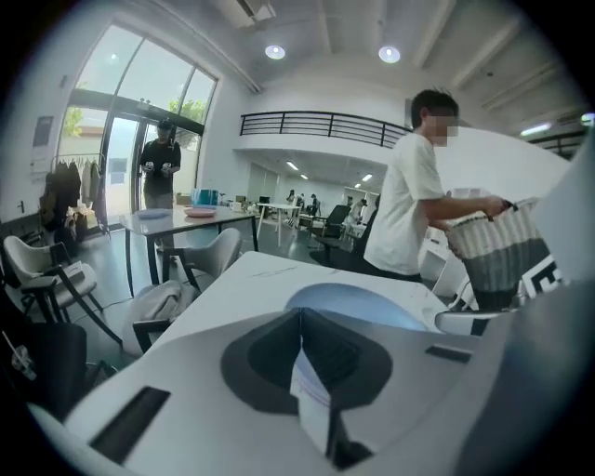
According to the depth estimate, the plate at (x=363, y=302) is 10.9 inches from the camera.
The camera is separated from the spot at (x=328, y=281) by 15.1 inches.
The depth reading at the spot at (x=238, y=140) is 155.5 inches.
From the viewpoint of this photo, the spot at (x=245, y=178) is 201.6 inches away.
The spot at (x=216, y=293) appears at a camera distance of 9.9 inches.
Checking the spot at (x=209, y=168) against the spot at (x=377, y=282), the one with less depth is the spot at (x=377, y=282).
